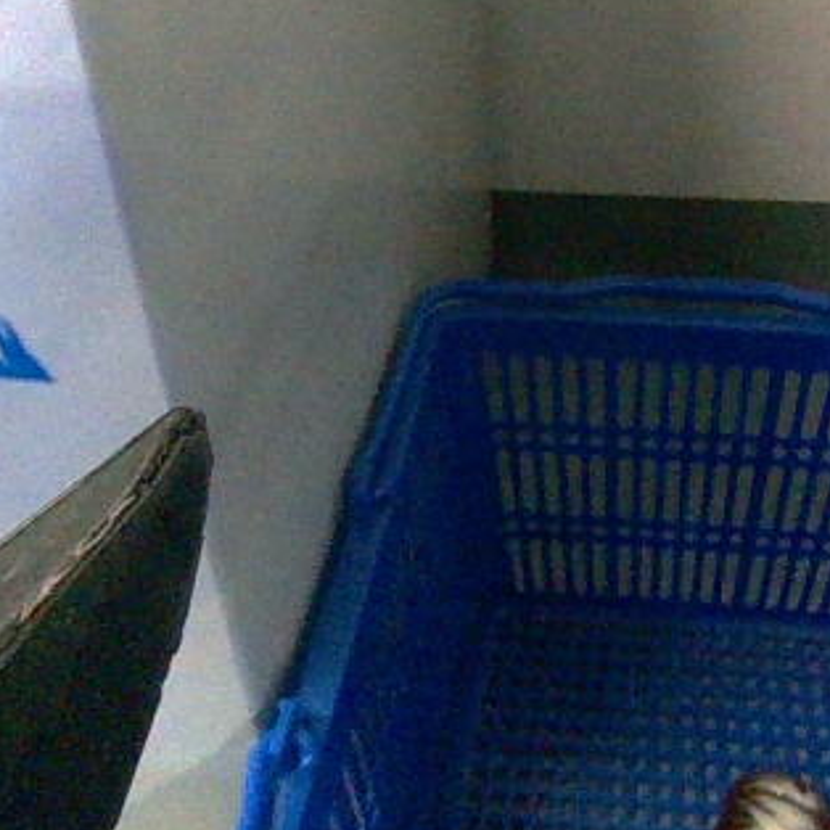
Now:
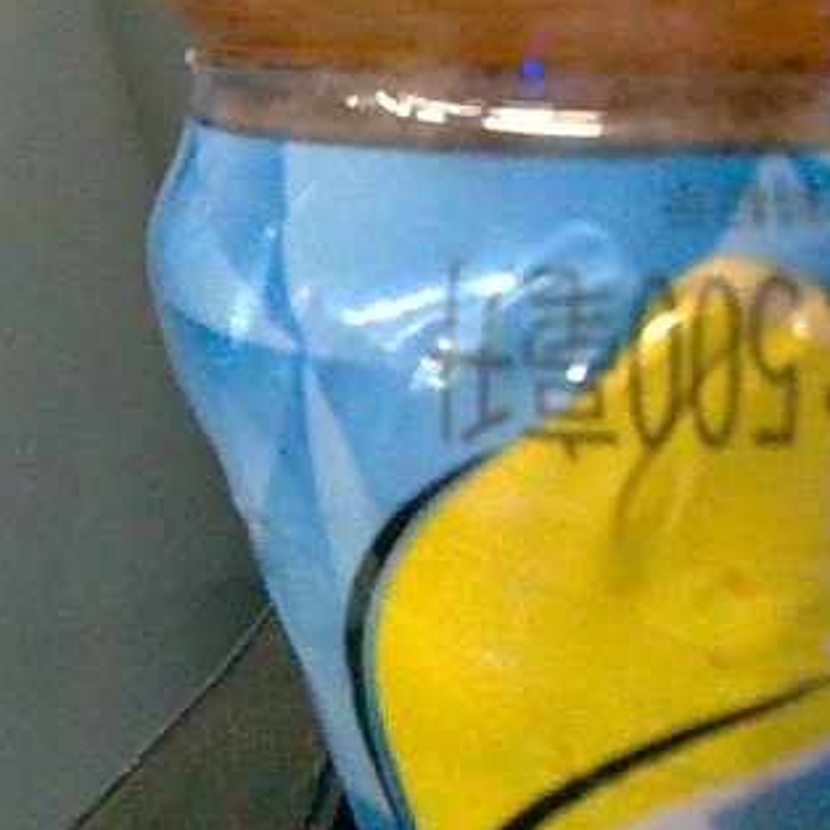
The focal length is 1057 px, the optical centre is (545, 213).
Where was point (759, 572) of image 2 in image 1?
out of view
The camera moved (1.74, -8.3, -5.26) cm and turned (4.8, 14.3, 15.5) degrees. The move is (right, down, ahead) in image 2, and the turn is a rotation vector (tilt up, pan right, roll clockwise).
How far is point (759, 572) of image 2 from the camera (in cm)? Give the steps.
In image 1: out of view, so can't triangulate
Depth ≈ 8.6 cm
